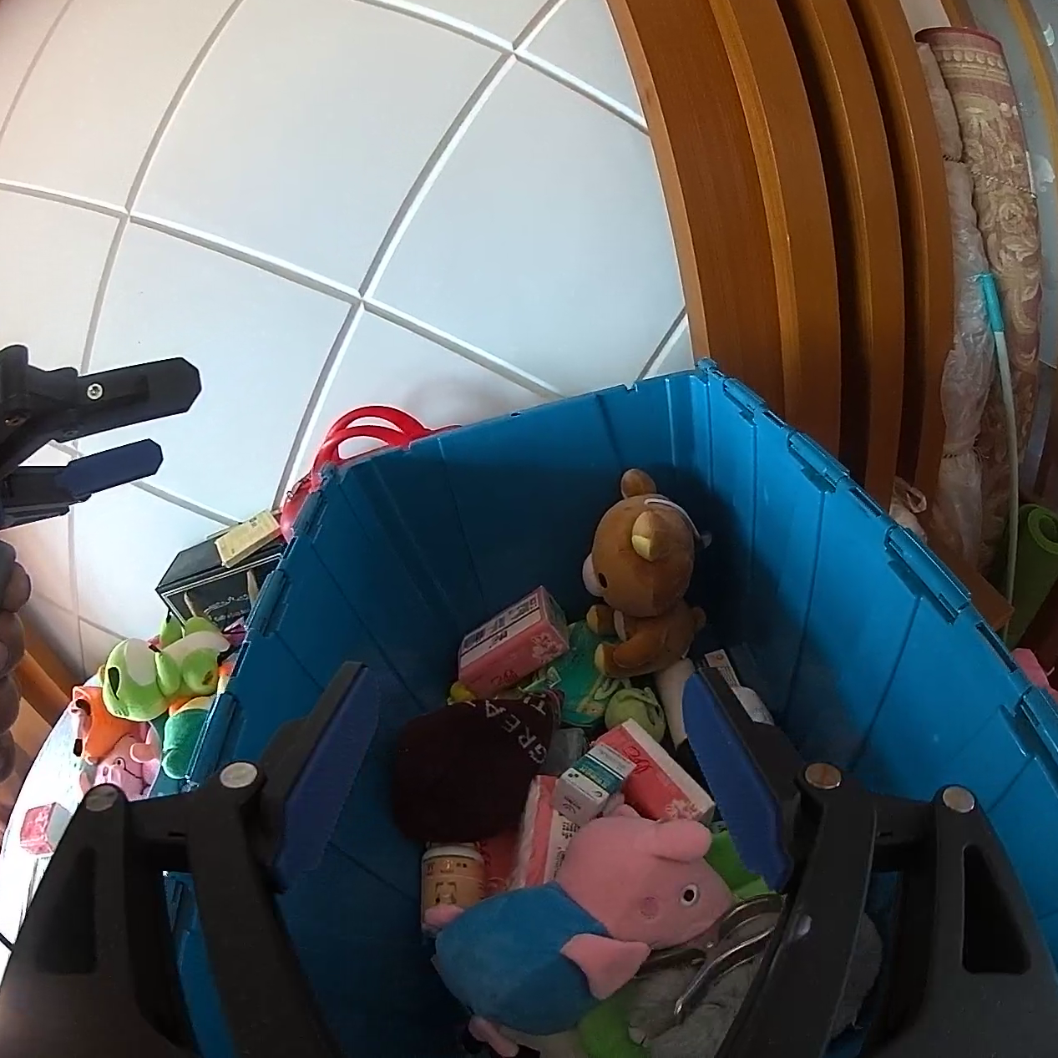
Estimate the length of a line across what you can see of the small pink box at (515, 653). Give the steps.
Actual size ~ 7.5 cm
Endpoints: (492, 618), (529, 674)
Size in the image = sqrt((529 - 492)**2 + (674 - 618)**2) = 67 px
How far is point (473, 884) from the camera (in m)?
0.328
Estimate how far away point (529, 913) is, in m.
0.242
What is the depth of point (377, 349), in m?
0.675
